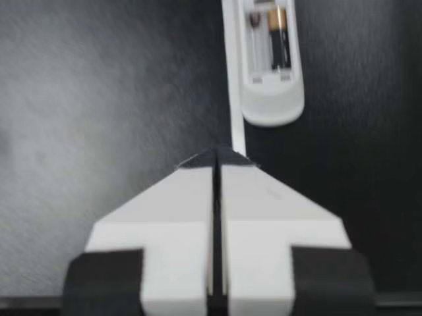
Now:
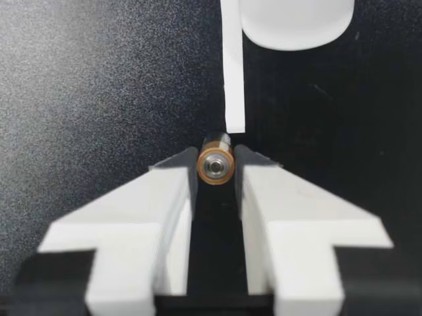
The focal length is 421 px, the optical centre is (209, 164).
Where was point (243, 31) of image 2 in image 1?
[243, 115]
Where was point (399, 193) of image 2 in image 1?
[348, 213]
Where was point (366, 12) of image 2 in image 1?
[314, 104]
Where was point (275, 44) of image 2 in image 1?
[261, 121]
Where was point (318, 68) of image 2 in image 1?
[288, 136]
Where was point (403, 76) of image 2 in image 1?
[340, 139]
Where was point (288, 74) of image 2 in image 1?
[271, 139]
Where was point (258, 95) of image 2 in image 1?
[254, 152]
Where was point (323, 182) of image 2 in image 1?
hidden
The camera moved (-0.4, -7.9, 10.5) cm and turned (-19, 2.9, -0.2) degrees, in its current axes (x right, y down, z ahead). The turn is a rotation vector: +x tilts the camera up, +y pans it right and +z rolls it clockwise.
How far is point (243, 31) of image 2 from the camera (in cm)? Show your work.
Match in image 1: (243, 115)
Lens distortion: small
Corrected for the turn = (243, 115) rotated by (19, -2.9, 0.2) degrees = (224, -38)
Parallax in y = -38 - 31 = -69 px
Pixels from centre = -38 - 164 = -202 px
Depth = (focal length · move down - pixels from centre · move ahead) / parallax = (421 · (-7.9) - (-202) · 10.5) / (-69) = (-3325.9 - (-2121)) / (-69) = -1204.9 / (-69) = 17.5 cm
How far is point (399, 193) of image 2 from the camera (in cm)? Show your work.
Match in image 1: (348, 213)
Lens distortion: small
Corrected for the turn = (348, 213) rotated by (19, -2.9, 0.2) degrees = (327, 72)
Parallax in y = 72 - 193 = -121 px
Pixels from centre = 72 - 164 = -92 px
Depth = (focal length · move down - pixels from centre · move ahead) / parallax = (421 · (-7.9) - (-92) · 10.5) / (-121) = (-3325.9 - (-966)) / (-121) = -2359.9 / (-121) = 19.5 cm
